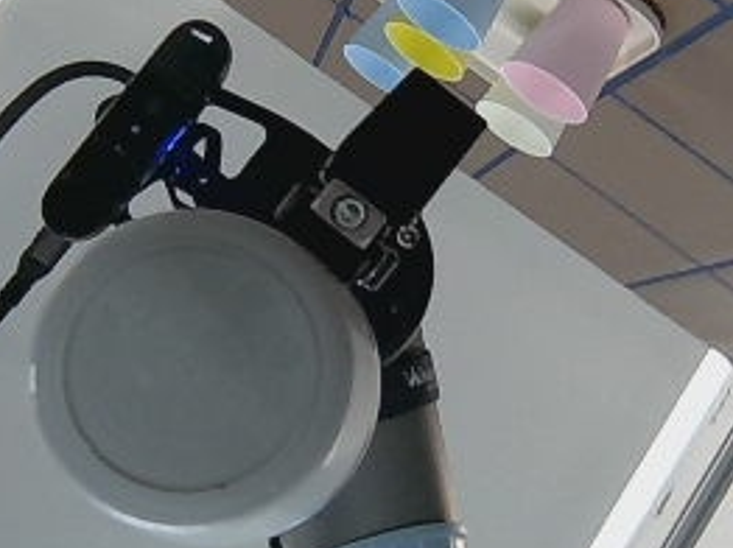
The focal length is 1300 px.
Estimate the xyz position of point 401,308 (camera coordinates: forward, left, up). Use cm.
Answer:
(40.9, -1.1, -1.1)

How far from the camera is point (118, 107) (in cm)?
43.5

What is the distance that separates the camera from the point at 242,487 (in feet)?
0.95

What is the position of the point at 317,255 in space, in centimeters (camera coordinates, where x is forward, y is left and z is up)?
(32.3, 1.2, 0.5)

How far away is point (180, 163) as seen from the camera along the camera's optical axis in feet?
1.45

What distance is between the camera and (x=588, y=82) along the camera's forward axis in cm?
97.6

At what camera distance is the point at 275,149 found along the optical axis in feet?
1.39

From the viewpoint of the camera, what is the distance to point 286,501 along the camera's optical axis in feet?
0.95

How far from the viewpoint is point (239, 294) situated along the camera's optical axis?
0.29 m

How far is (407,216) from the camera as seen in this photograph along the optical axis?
1.128 feet

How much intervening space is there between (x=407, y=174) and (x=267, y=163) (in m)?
0.09

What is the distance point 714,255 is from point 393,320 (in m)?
0.99

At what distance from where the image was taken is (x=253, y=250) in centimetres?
29.8

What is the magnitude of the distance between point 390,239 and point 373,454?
218mm

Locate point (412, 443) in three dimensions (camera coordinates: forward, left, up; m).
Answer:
(0.546, -0.019, -0.071)

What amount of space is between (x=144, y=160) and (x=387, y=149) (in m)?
0.12

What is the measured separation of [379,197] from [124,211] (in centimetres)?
13.9
